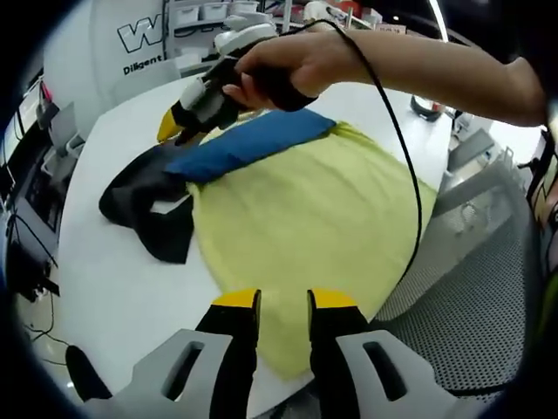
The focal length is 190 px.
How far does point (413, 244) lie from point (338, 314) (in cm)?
19.1

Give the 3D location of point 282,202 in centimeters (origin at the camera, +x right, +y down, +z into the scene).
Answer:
(0.0, -0.8, 21.7)

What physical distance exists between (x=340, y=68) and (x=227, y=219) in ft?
0.605

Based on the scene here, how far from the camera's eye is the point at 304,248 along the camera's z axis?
7.23 inches

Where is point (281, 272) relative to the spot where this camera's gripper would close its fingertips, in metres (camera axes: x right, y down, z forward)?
(0.001, 0.009, 0.042)

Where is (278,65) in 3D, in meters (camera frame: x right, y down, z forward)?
(-0.004, -0.126, 0.126)

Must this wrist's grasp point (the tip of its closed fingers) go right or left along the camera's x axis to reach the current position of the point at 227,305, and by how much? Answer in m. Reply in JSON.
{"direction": "left", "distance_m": 0.026}

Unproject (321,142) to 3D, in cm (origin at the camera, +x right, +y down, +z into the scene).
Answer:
(6.7, -11.7, 30.7)

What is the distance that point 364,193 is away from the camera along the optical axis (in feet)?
0.787

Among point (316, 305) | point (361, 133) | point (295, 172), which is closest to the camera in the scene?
point (316, 305)

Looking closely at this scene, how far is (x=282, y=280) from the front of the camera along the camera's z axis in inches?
6.38

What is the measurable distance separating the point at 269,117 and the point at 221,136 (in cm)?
11.7

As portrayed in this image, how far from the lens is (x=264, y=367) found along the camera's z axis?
0.112 metres

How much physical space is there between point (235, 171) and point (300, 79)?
0.151 meters

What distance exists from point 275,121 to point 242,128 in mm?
67

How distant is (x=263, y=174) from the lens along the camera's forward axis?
0.245 metres

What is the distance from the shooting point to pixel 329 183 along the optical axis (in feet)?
0.802

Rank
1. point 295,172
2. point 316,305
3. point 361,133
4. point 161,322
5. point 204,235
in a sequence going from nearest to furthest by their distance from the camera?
point 316,305, point 161,322, point 204,235, point 295,172, point 361,133

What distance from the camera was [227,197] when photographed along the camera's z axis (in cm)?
21.4

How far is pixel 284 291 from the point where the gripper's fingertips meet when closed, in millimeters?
40

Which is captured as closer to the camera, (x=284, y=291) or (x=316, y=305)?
(x=316, y=305)

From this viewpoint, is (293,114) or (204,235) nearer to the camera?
(204,235)

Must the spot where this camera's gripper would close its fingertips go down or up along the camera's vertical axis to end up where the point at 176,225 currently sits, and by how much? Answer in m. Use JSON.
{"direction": "up", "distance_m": 0.032}

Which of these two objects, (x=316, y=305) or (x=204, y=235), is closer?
(x=316, y=305)

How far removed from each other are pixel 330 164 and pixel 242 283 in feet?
0.685

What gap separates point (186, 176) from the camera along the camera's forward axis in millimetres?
216

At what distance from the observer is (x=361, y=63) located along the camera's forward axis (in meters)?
0.104
